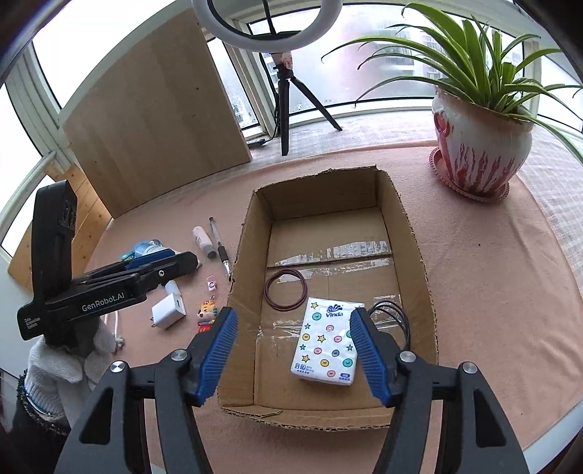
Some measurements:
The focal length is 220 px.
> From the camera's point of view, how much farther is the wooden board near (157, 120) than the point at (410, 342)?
8.1 inches, approximately.
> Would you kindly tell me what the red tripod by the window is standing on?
The tripod is black, not red; it stands on the windowsill.
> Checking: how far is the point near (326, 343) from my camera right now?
7.0 inches from the camera.
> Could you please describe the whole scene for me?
An open cardboard box sits on a pinkish-brown surface by some windows, holding a white item with colourful stars, a dark ring and a coiled black cable. Small items lie to the left of the box, with a leafy potted plant and a black tripod behind it. A black robot arm is on the left, and dark gripper fingers reach in from the bottom of the view.
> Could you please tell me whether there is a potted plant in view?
Yes, there is a potted plant near the window.
